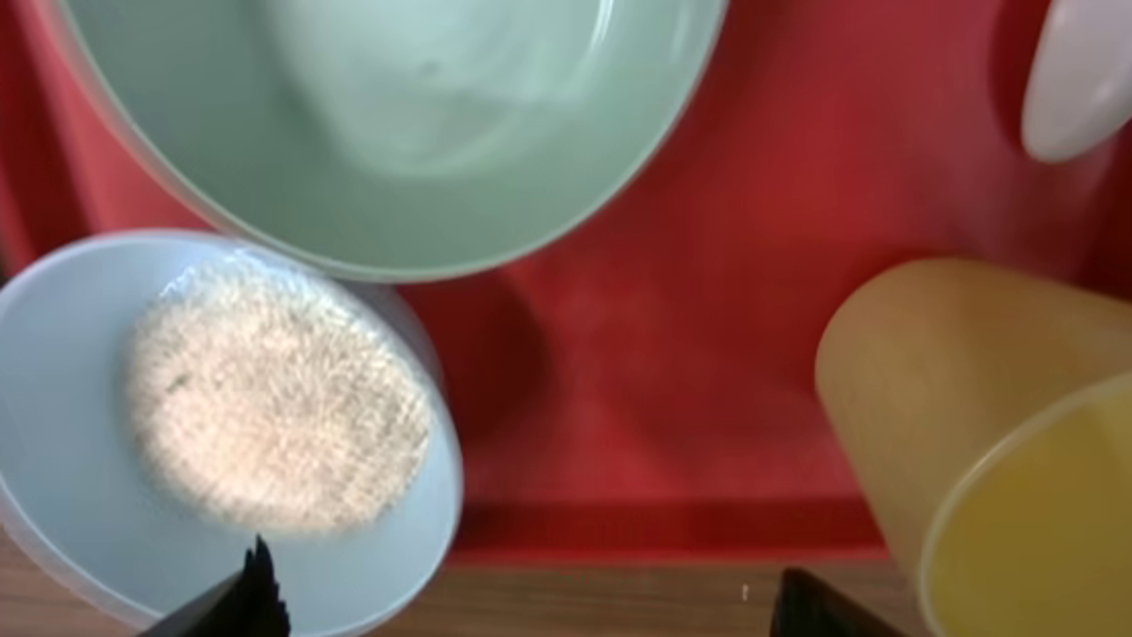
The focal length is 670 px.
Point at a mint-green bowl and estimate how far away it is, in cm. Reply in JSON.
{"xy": [475, 130], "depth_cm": 16.9}
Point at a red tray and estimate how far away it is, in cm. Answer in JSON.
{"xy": [840, 168], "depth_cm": 17.0}
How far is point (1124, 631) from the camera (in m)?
0.137
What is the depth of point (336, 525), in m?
0.204
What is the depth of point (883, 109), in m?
0.164
